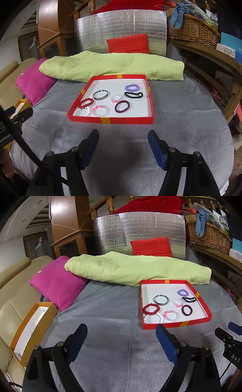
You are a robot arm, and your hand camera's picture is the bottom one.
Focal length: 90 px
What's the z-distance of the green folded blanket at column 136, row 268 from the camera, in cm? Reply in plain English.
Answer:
From where the picture was taken, the green folded blanket at column 136, row 268 is about 44.1 centimeters away.
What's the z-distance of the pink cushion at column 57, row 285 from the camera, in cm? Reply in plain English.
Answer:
From where the picture was taken, the pink cushion at column 57, row 285 is about 42.1 centimeters away.
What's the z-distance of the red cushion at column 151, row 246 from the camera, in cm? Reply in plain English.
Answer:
From where the picture was taken, the red cushion at column 151, row 246 is about 78.4 centimeters away.
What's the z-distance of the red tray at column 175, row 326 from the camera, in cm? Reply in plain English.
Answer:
From where the picture was taken, the red tray at column 175, row 326 is about 24.5 centimeters away.
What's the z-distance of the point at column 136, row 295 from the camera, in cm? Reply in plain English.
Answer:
From where the picture was taken, the point at column 136, row 295 is about 42.1 centimeters away.
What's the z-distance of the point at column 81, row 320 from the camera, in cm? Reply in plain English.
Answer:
From where the picture was taken, the point at column 81, row 320 is about 33.4 centimeters away.
